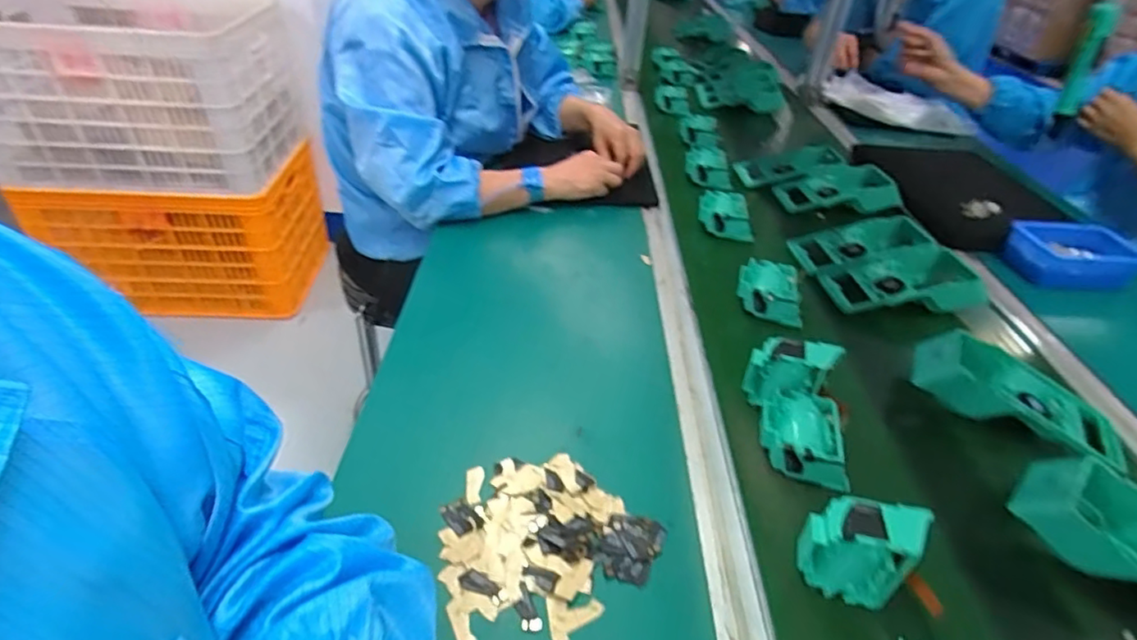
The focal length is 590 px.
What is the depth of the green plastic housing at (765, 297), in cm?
71.7
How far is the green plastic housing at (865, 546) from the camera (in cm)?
42.6
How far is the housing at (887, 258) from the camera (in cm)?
79.7
